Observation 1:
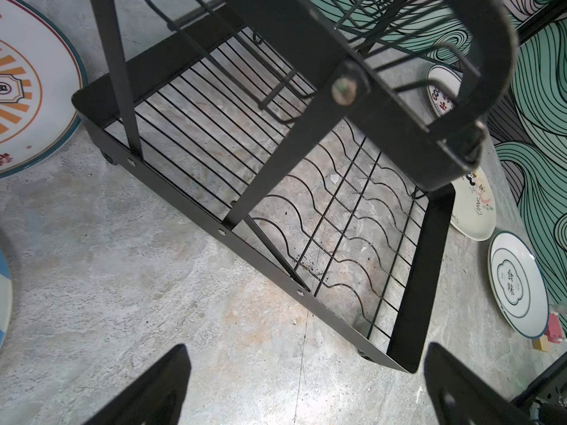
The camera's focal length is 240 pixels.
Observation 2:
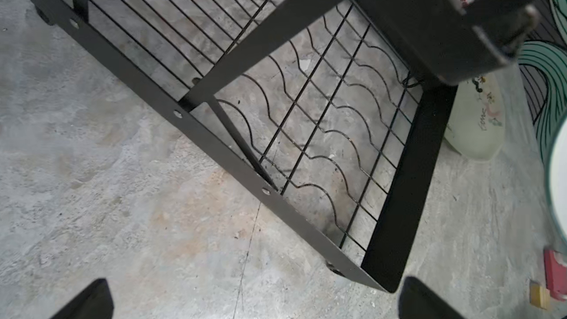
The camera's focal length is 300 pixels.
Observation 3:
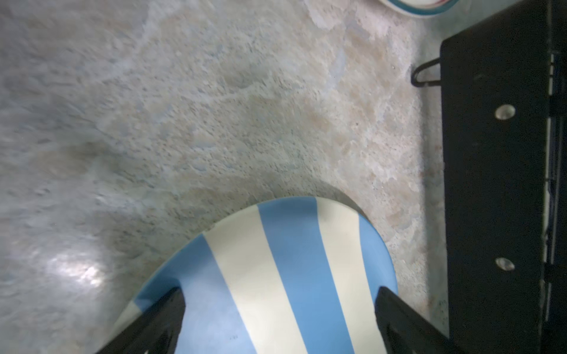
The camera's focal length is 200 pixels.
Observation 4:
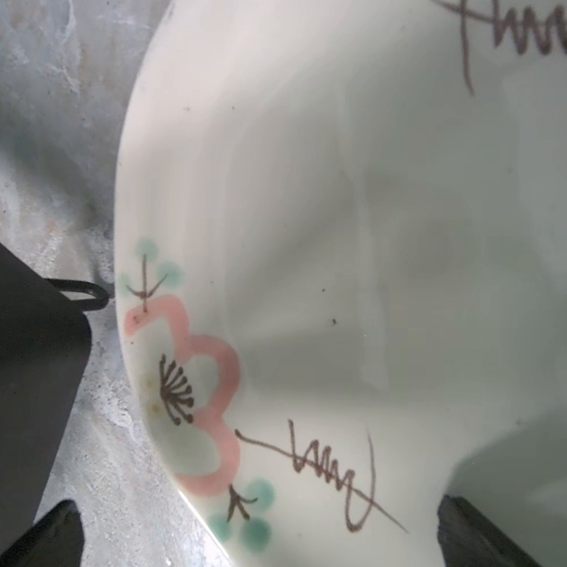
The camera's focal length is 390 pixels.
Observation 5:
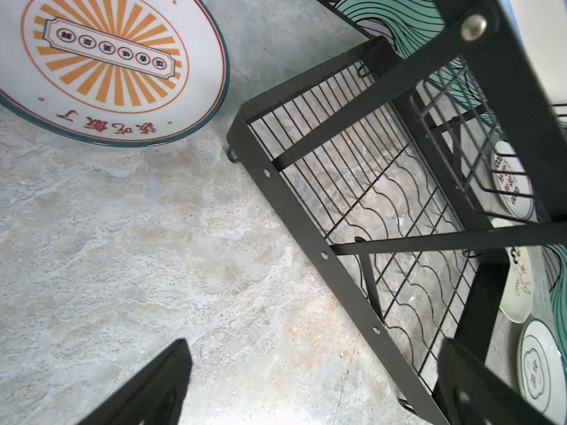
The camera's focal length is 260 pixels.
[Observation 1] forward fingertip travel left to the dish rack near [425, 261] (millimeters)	224
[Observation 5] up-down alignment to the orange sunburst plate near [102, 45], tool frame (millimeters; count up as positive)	102
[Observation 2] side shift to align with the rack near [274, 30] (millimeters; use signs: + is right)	9
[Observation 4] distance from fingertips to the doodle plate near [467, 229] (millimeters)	84
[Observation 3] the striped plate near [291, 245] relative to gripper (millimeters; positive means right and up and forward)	8, 2, 29
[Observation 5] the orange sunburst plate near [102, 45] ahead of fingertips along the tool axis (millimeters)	221
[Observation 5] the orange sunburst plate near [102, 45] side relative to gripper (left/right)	left
